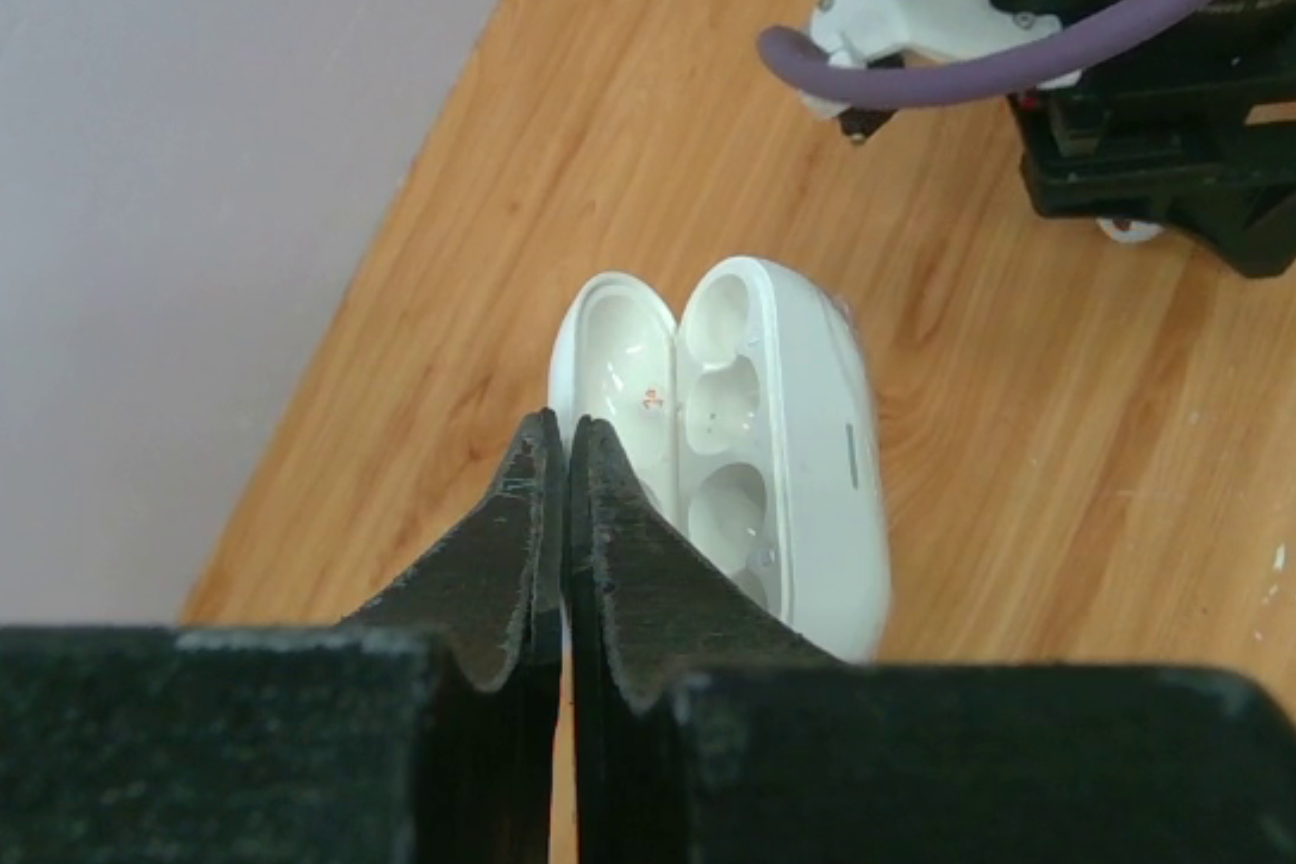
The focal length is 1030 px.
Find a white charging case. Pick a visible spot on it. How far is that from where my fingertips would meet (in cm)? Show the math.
Where the fingertips would meet: at (568, 437), depth ≈ 14.9 cm
White charging case: at (732, 396), depth ≈ 16.0 cm
Forward = object depth − fingertip depth = 16.0 − 14.9 = 1.1 cm
Right of the fingertips ≈ 2.5 cm
Down from the fingertips ≈ -0.5 cm
Total distance = √(forward² + right² + down²) = √(1.1² + 2.5² + (-0.5)²) = 2.8 cm
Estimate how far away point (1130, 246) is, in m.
0.403
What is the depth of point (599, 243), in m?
0.548
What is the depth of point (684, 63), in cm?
56.1
